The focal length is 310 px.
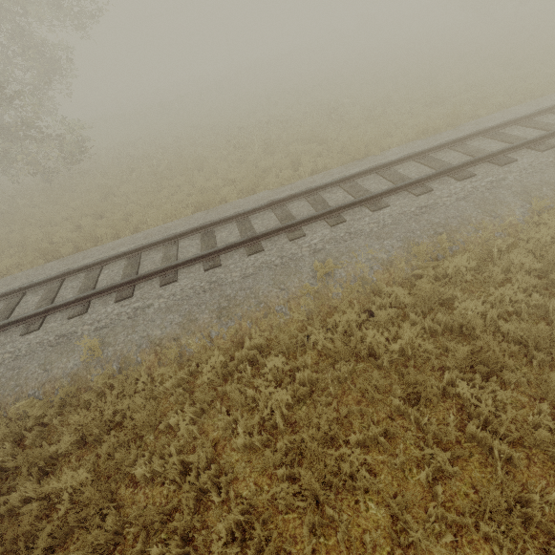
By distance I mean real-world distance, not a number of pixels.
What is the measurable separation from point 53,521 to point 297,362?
4211 millimetres

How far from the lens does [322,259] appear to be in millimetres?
6840

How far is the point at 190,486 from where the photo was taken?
415 centimetres

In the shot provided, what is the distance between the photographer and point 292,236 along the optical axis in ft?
24.5

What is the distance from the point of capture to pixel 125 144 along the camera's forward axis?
74.0ft

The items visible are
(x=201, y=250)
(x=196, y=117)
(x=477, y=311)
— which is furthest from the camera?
(x=196, y=117)

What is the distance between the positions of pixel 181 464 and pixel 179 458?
0.30 feet

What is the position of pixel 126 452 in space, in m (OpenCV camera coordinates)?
(-2.26, 2.62, 4.71)

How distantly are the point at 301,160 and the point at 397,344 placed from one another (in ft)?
30.6

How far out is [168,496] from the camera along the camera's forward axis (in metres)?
4.47

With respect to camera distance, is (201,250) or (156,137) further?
(156,137)

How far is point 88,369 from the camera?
6115 mm

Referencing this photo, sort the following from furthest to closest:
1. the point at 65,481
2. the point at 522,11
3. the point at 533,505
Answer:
1. the point at 522,11
2. the point at 65,481
3. the point at 533,505

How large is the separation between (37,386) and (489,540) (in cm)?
749

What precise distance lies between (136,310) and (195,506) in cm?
413

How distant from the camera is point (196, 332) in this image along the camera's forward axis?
20.4 ft

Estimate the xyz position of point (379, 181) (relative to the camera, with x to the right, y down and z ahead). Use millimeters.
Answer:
(2976, -2812, 8737)

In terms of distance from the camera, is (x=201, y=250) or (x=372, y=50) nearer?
(x=201, y=250)

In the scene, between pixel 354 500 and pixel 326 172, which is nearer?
pixel 354 500

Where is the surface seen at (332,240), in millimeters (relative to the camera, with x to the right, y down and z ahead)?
(1320, -892, 7188)

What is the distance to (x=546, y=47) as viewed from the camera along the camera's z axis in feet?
53.5
